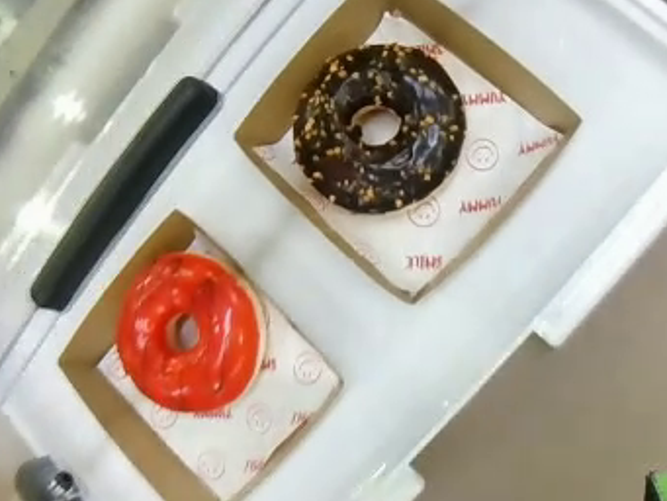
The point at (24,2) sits 156.3 centimeters from the camera.
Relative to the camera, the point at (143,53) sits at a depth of 23.0 centimeters.
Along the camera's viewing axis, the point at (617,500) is 34.8 centimeters out.
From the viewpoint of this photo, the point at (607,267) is 33.6 centimeters away.
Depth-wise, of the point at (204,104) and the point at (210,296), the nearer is the point at (204,104).
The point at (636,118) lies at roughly 34.8 centimeters from the camera.
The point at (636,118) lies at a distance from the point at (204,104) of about 24.1 centimeters.
